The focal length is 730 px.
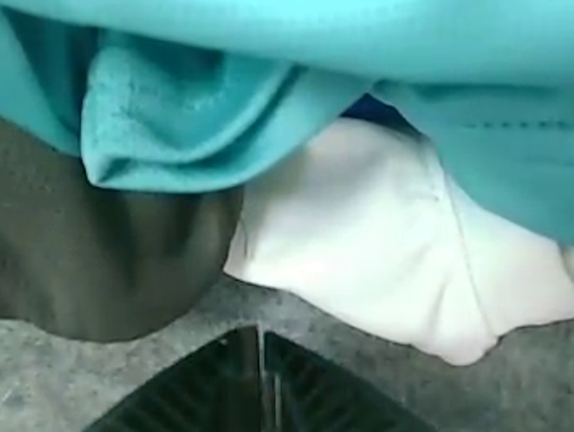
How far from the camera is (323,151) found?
0.506ft

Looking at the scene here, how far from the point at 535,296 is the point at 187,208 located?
0.075m

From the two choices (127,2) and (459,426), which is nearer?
(127,2)

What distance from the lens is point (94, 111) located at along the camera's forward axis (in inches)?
4.13

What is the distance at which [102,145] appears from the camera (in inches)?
4.13

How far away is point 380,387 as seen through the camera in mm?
156

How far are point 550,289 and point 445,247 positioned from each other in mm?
25

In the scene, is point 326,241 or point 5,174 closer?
point 5,174

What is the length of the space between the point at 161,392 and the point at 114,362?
4.7 centimetres

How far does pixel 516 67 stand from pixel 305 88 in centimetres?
3.1

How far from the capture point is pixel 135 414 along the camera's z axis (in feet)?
0.349

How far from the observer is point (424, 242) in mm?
147

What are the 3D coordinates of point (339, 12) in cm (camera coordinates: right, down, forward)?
(0.6, -2.3, 8.1)

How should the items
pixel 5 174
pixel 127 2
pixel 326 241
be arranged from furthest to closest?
pixel 326 241 > pixel 5 174 > pixel 127 2

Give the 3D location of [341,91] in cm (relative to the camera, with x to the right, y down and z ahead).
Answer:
(0.8, -1.8, 10.6)

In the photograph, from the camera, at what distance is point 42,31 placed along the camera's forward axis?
100mm

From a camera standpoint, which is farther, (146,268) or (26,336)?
(26,336)

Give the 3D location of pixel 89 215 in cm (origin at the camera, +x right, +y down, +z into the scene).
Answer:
(-3.2, 0.0, 11.8)

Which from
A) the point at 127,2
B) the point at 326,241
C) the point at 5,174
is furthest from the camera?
the point at 326,241

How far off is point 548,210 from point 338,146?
0.144ft

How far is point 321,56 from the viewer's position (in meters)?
0.083

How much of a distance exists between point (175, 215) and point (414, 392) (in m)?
0.065

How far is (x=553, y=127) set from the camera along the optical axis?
0.127 m
